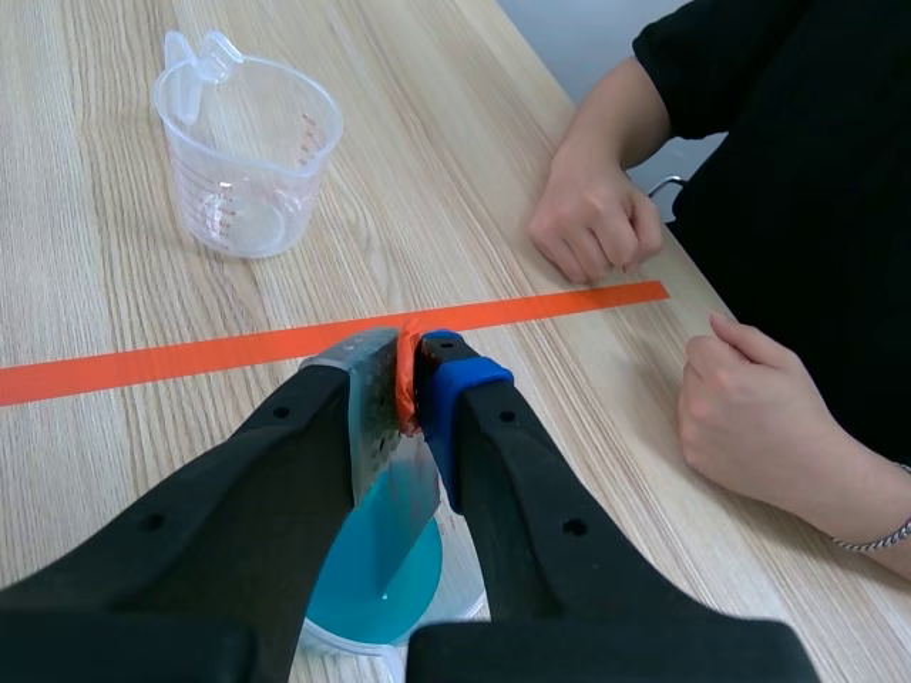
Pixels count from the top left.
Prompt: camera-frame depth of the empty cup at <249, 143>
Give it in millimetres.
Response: 347mm

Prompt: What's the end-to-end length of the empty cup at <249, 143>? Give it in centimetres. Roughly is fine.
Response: 11cm

